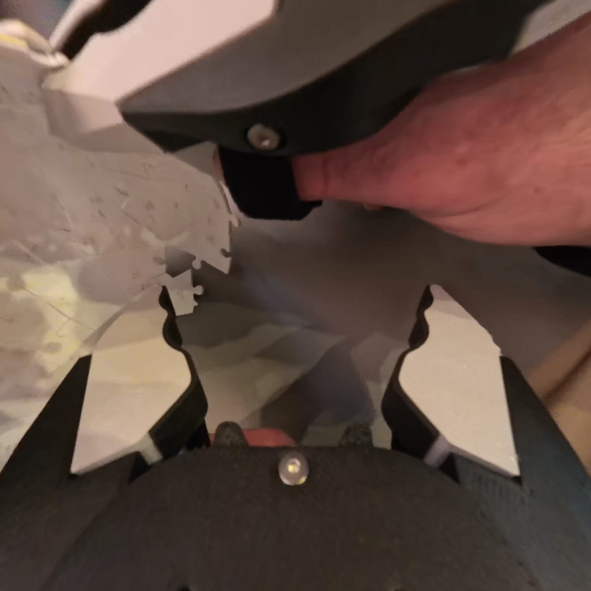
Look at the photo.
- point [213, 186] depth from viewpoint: 4.3 inches.
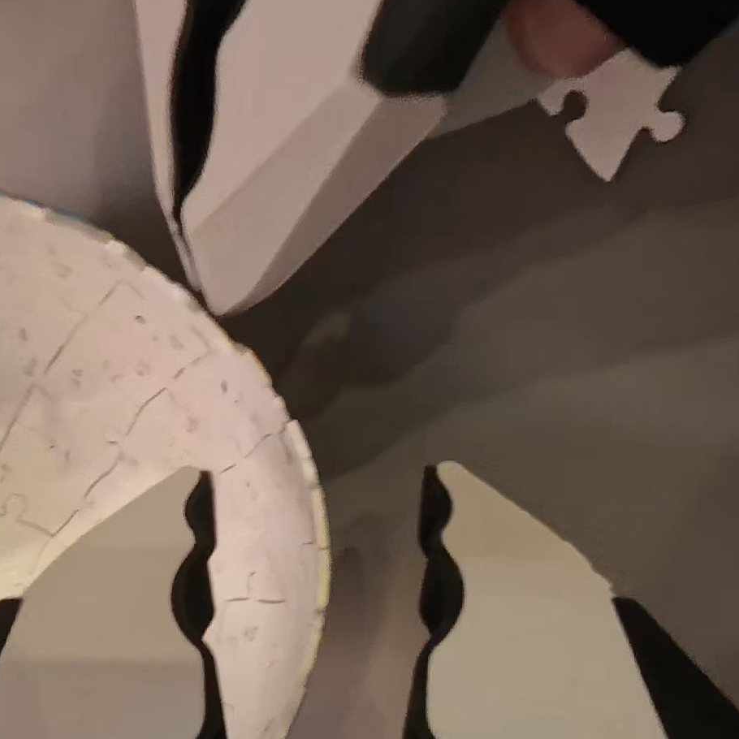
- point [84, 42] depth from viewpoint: 6.4 inches.
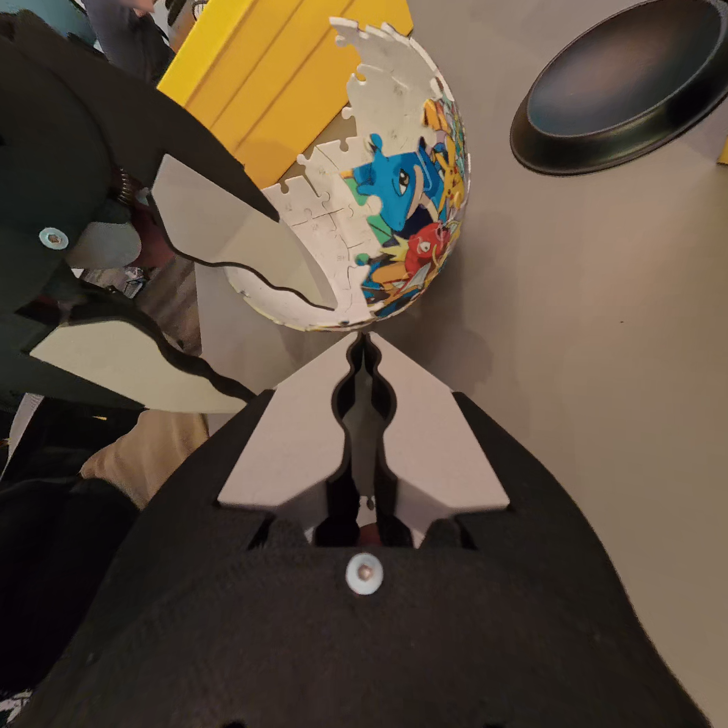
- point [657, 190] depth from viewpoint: 5.2 inches.
